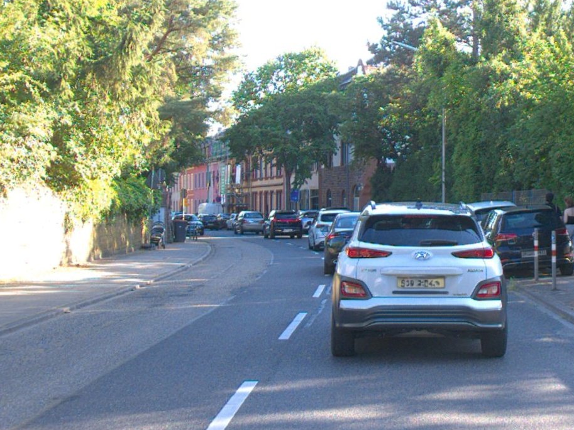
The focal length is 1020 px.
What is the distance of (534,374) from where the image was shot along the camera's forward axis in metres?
9.29

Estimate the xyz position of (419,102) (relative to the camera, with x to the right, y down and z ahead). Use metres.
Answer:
(6.24, -5.08, 47.64)

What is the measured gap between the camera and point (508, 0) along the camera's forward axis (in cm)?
3959

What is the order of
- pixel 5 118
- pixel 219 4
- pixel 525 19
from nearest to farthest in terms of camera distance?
pixel 5 118, pixel 525 19, pixel 219 4

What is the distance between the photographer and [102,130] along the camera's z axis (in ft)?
84.2

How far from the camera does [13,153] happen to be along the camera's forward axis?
21685 mm

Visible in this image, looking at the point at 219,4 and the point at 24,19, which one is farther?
the point at 219,4

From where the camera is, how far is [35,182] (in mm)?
22527

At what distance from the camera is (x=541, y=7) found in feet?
128

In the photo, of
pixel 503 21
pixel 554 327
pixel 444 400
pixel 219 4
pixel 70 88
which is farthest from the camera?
pixel 219 4

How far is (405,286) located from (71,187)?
2002 cm

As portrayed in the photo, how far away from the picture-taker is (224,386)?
8901 millimetres

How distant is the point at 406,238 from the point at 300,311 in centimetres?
599

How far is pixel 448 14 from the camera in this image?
47.8m

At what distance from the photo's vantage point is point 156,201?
4111 cm

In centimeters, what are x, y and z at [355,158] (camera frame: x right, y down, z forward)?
(435, -344, 6460)

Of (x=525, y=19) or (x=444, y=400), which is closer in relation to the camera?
(x=444, y=400)

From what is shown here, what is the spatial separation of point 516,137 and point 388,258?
25346 mm

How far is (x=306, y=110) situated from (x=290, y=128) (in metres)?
3.48

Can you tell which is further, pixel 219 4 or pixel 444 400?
pixel 219 4

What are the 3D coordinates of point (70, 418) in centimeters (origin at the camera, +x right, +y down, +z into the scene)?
(-160, 145, 784)

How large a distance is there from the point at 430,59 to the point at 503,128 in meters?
6.04

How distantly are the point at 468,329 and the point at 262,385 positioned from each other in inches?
80.3
